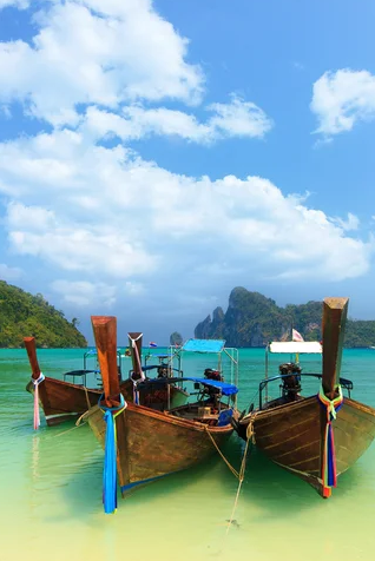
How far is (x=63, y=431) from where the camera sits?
46.7 feet

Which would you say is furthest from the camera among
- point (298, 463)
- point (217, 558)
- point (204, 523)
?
point (298, 463)

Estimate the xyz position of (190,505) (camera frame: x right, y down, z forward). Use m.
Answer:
(0.05, 4.18, 7.51)

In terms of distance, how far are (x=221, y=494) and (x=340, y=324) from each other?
4.33 metres

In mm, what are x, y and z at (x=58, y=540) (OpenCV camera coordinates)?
(-1967, 3987, 6250)

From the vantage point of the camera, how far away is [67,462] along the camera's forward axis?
10.6 m

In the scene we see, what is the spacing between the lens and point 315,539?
242 inches

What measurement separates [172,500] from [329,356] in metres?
4.06

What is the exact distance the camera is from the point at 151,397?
1369 cm

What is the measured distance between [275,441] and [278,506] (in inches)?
49.6

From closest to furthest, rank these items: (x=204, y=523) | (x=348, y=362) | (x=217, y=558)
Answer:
(x=217, y=558) → (x=204, y=523) → (x=348, y=362)

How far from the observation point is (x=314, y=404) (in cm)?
727

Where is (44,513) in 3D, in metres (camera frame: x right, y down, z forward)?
(-2.52, 4.13, 7.26)

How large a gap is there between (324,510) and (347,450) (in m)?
1.29

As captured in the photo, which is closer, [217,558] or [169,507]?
[217,558]

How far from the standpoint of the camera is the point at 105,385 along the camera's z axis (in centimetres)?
704

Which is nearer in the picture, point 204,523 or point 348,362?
point 204,523

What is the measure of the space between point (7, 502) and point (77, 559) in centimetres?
278

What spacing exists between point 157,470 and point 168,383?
3812 millimetres

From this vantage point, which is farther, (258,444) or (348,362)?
(348,362)

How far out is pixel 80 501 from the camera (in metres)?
7.76

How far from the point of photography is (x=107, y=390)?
701 centimetres

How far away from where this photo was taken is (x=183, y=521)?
6.82 metres
